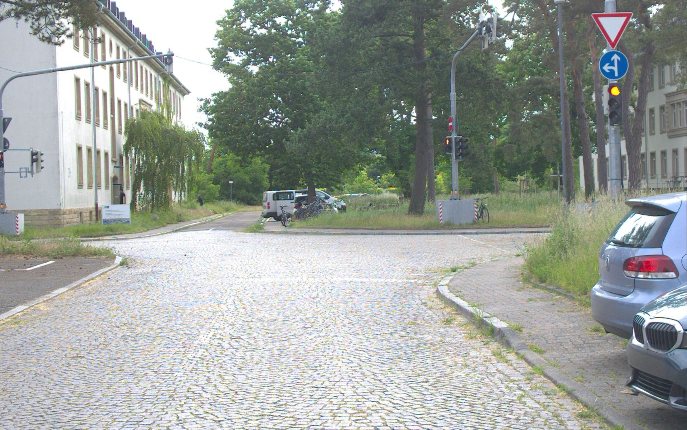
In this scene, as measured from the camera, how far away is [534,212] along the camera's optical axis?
51.2 meters

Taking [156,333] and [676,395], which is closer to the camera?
[676,395]

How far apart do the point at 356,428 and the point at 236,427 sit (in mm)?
797

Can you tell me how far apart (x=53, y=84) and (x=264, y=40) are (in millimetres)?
15650

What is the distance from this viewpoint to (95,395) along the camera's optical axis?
9.60 meters

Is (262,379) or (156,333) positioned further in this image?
(156,333)

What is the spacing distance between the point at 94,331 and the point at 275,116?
174 ft

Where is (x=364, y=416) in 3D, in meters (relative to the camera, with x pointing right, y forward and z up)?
(0.16, 8.50, -1.41)

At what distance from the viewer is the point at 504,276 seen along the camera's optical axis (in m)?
20.4

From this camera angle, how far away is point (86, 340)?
13.5 metres

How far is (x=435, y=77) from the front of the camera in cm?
5021

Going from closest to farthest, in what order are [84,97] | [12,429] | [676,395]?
[676,395], [12,429], [84,97]

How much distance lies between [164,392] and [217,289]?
10400 mm

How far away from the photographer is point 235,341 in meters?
12.8

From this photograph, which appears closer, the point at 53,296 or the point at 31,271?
the point at 53,296

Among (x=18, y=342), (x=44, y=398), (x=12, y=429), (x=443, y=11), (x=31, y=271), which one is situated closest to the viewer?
(x=12, y=429)

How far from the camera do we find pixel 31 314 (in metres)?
17.6

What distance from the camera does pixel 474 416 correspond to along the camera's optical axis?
863 cm

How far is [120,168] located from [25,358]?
200 ft

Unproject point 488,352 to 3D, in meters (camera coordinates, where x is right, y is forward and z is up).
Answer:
(1.46, 12.11, -1.39)

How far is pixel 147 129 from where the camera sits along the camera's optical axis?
7574 cm

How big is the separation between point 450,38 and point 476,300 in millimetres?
37872

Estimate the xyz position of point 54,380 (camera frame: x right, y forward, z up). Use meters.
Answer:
(-2.46, 10.51, -1.45)
